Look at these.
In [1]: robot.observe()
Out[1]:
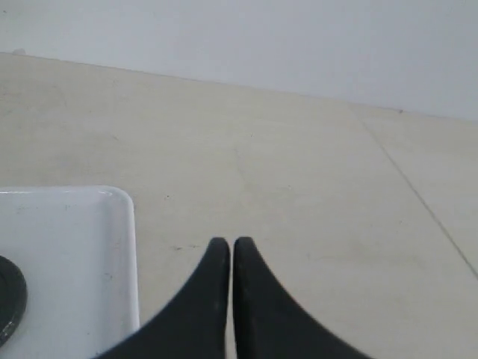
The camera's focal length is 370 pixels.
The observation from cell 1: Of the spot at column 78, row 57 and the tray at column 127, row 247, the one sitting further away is the spot at column 78, row 57.
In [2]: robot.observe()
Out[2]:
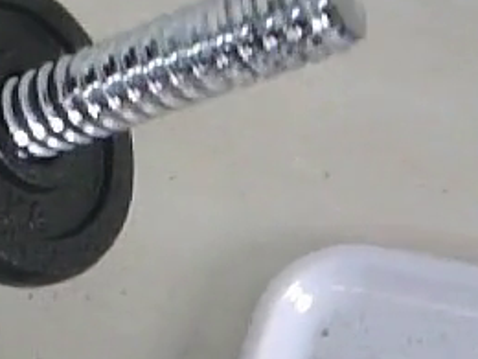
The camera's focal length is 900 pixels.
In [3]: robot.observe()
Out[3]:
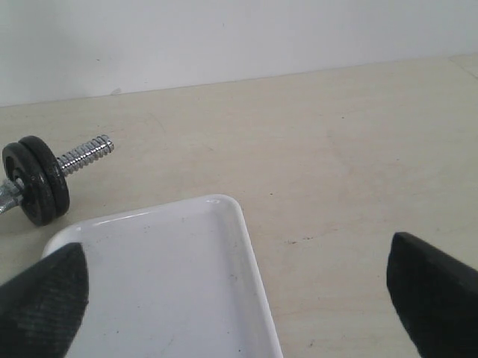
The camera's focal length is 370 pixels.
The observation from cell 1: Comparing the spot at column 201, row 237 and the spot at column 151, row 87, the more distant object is the spot at column 151, row 87.
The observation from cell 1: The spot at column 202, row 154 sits 19.1 inches from the camera.
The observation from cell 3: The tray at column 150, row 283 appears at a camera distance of 12.7 inches.
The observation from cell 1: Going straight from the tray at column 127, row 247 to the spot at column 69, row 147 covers 6.7 inches.
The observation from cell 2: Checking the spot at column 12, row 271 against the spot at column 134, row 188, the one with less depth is the spot at column 12, row 271.
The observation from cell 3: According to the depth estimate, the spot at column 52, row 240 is 14.0 inches from the camera.
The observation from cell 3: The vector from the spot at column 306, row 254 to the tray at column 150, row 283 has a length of 5.5 inches.
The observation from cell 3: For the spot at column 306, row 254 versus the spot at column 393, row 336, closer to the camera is the spot at column 393, row 336.
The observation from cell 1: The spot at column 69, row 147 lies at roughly 17.1 inches from the camera.
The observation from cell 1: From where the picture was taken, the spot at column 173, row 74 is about 26.1 inches away.
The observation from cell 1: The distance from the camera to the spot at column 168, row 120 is 21.1 inches.
